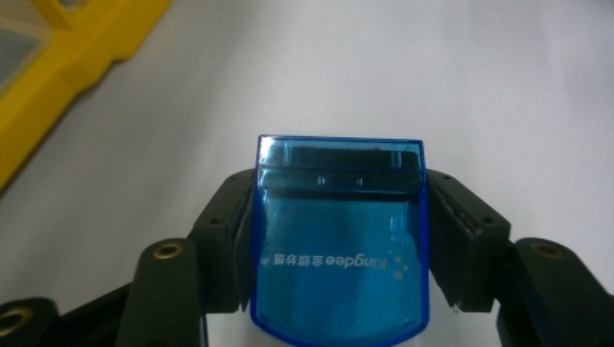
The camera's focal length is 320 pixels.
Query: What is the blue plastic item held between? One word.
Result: Fingers
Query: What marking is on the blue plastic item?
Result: White Kingdee lettering, upside down
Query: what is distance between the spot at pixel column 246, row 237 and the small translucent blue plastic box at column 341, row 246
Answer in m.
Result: Roughly 0.023 m
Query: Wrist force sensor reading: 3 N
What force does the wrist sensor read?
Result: 3 N
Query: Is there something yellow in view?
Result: Yes, at the upper left
